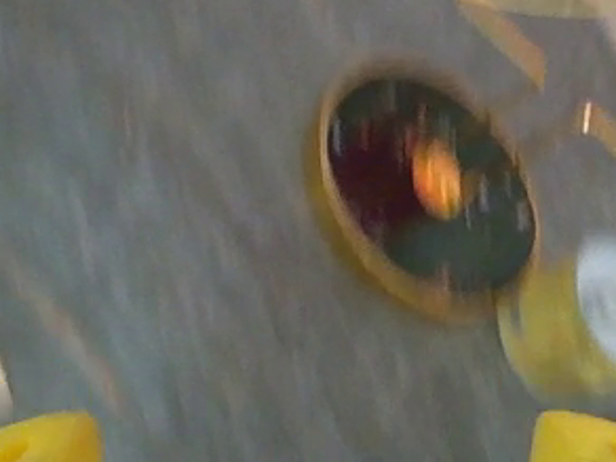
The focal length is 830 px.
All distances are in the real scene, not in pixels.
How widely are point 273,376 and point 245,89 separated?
0.15m

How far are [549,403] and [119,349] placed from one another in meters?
0.25

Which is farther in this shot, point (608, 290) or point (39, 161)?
point (608, 290)

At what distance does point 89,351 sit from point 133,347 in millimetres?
19

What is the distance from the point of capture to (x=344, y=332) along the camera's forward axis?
0.42m

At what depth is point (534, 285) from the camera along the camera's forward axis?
46.3 cm

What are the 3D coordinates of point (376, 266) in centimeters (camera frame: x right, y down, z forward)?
(3.5, 1.7, 42.0)

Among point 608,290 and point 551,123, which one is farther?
point 551,123

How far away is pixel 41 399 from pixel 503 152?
0.31m

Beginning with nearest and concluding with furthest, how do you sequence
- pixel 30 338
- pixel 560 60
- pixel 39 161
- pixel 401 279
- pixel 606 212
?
pixel 30 338 → pixel 39 161 → pixel 401 279 → pixel 606 212 → pixel 560 60

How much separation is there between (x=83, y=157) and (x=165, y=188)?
41mm

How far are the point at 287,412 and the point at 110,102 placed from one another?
16.8 cm

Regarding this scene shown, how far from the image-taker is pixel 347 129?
44.5 cm

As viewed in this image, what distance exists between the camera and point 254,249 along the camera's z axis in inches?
16.06

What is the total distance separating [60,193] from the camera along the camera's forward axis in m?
0.36

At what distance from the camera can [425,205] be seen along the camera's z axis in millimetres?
454

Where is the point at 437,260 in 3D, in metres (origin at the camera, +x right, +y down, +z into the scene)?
(0.069, 0.015, 0.443)

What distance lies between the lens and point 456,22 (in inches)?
22.39

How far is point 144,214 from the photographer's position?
0.38 m

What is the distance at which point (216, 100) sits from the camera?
0.43 metres

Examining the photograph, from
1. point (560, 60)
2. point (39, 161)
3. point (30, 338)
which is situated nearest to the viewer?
point (30, 338)

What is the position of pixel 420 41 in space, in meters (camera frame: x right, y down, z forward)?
(0.075, -0.127, 0.540)

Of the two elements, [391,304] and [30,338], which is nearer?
[30,338]
